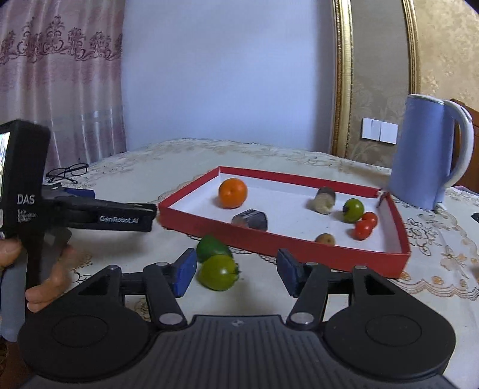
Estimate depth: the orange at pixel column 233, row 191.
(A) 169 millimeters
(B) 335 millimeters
B
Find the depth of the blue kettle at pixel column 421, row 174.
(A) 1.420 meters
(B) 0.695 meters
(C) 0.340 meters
C
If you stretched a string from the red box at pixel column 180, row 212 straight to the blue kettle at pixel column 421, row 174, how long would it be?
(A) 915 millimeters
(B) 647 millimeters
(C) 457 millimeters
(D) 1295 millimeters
C
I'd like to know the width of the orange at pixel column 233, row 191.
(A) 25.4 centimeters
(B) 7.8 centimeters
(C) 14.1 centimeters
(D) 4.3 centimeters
D
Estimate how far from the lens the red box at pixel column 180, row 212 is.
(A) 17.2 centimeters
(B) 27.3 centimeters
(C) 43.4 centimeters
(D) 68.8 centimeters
B
